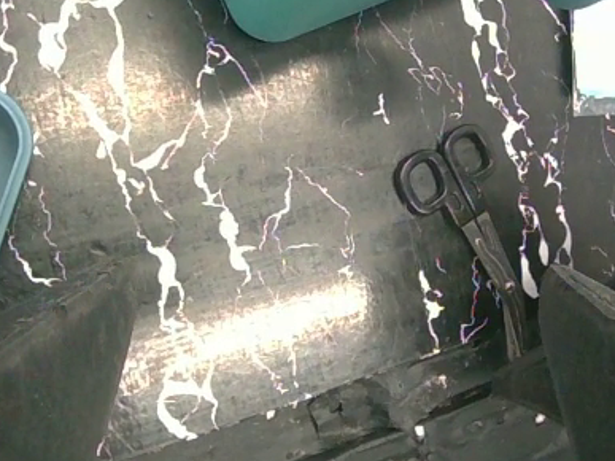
Seen from the camera, the point at (501, 415) lies at a depth of thirty-eight centimetres.
Looking at the point at (105, 121) and the point at (596, 73), what sits nearer the lens is the point at (105, 121).
The depth of the point at (240, 255) is thirty-three centimetres.
The estimated depth of the point at (420, 344) from the camera is thirty-six centimetres.
From the look of it, the point at (390, 147) is thirty-six centimetres from the camera.
From the look of it, the point at (274, 449) is thirty-four centimetres from the camera.
